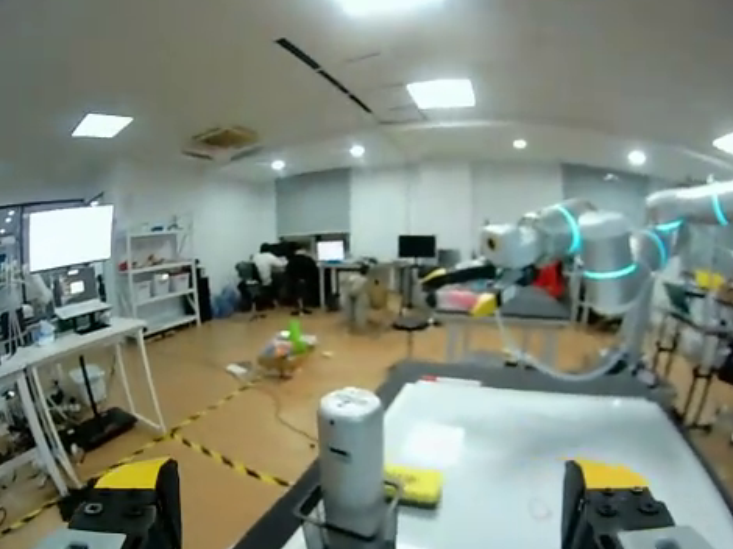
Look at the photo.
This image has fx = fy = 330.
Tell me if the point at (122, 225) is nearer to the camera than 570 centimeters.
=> Yep
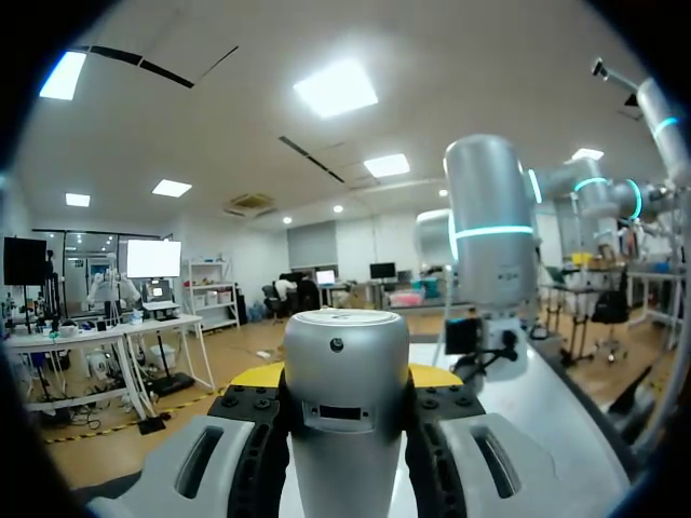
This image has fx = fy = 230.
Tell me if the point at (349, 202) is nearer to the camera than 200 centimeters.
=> Nope
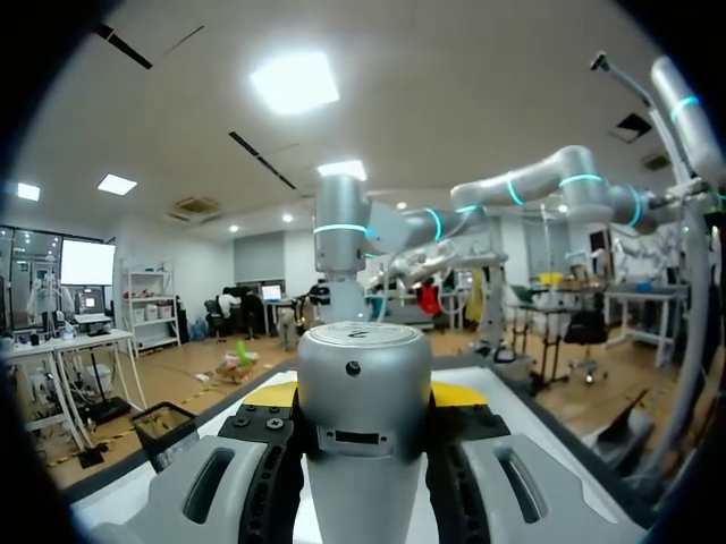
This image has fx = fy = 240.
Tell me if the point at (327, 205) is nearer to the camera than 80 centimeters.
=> Yep
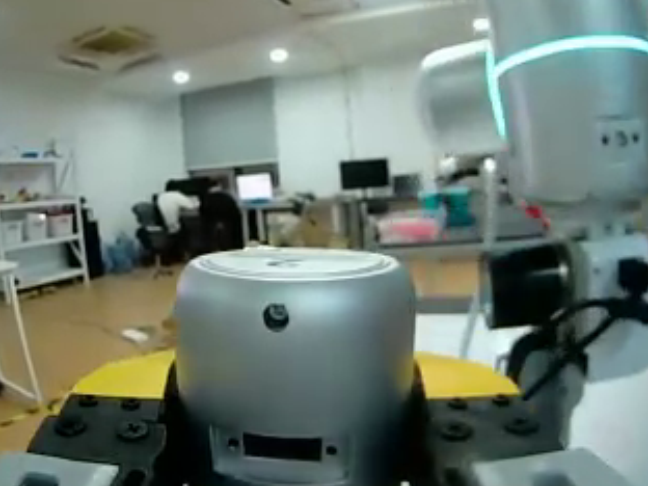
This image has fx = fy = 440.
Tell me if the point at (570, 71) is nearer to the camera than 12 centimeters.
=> Nope
